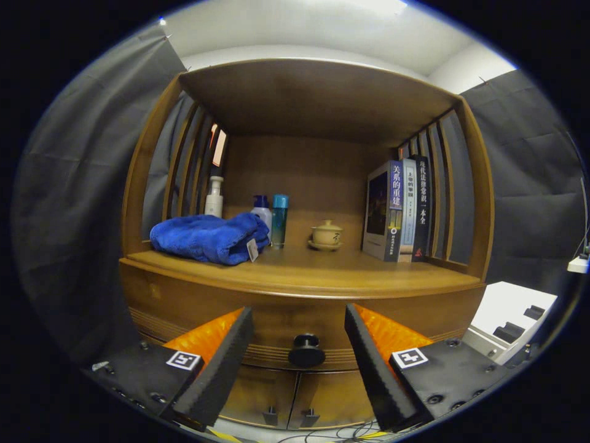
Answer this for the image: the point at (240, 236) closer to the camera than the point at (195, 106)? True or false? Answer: True
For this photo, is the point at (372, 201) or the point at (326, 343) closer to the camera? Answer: The point at (326, 343)
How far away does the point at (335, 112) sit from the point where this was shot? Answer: Roughly 42.3 cm
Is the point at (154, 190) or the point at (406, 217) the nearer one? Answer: The point at (406, 217)
